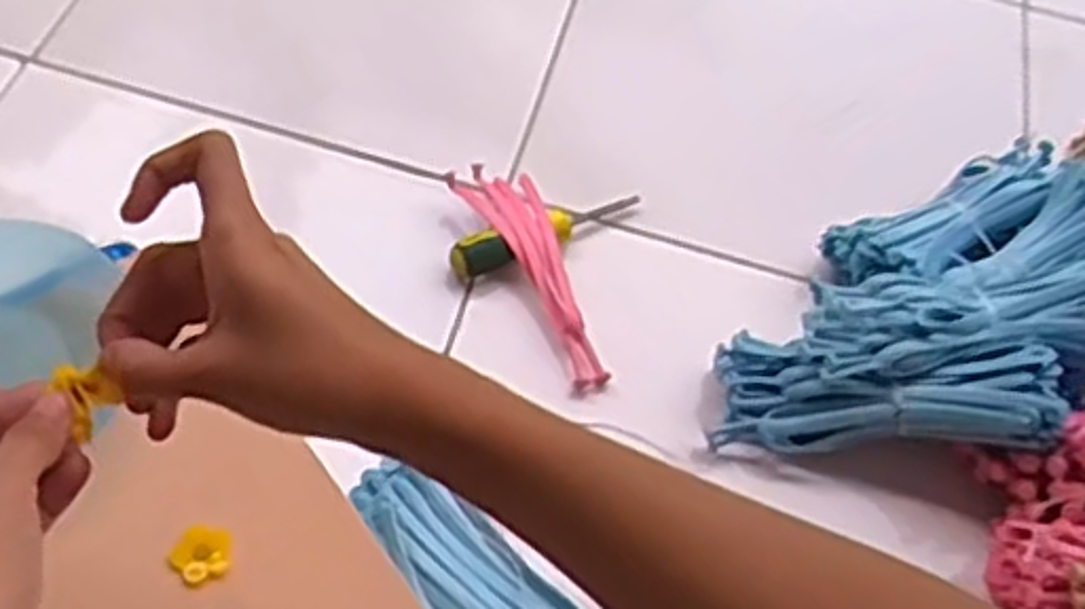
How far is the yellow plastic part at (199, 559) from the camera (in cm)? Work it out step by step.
Edge pixels: (167, 556), (232, 556)
Actual size ≈ 2.6 cm
Size in pixels = 232 - 167 = 65 px
Focal length ≈ 1230 px
Distance from the camera = focal length * actual size / size in pixels = 1230 * 2.6 / 65 = 49.2 cm
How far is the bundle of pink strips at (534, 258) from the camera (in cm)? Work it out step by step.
Edge pixels: (473, 164), (607, 382)
Actual size ≈ 18.4 cm
Size in pixels = sqrt((607 - 473)^2 + (382 - 164)^2) = 256 px
Distance from the camera = focal length * actual size / size in pixels = 1230 * 18.4 / 256 = 88.4 cm
